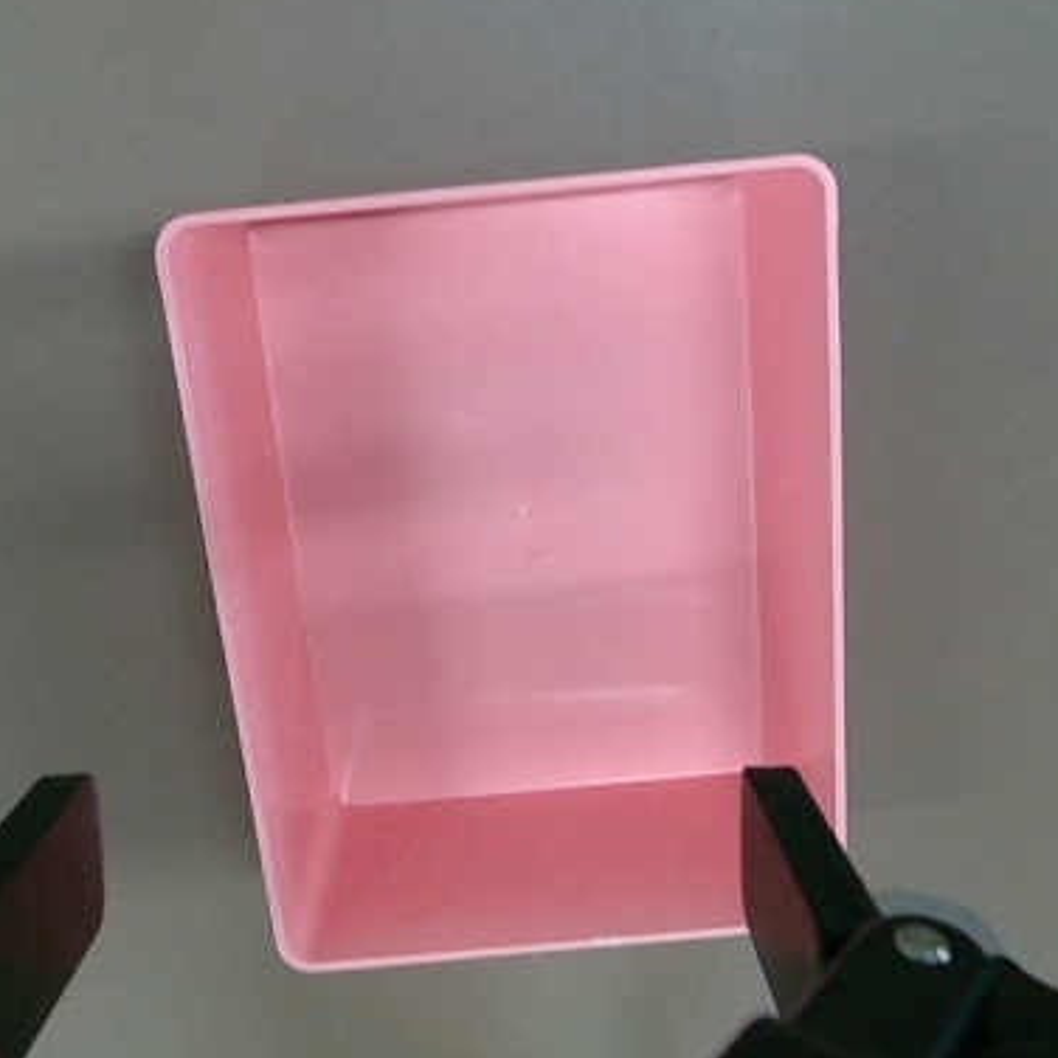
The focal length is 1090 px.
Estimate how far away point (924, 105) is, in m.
0.469
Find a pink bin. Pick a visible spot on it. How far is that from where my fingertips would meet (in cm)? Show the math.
Where the fingertips would meet: at (421, 789), depth ≈ 16.4 cm
Pink bin: at (516, 429), depth ≈ 50.3 cm
Ahead = object depth - fingertip depth = 50.3 - 16.4 = 33.9 cm
Right of the fingertips ≈ 2.2 cm
Down from the fingertips ≈ -4.3 cm
Distance = sqrt(ahead^2 + right^2 + down^2) = sqrt(33.9^2 + 2.2^2 + (-4.3)^2) = 34.2 cm
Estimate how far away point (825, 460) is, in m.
0.412
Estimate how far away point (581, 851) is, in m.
0.510
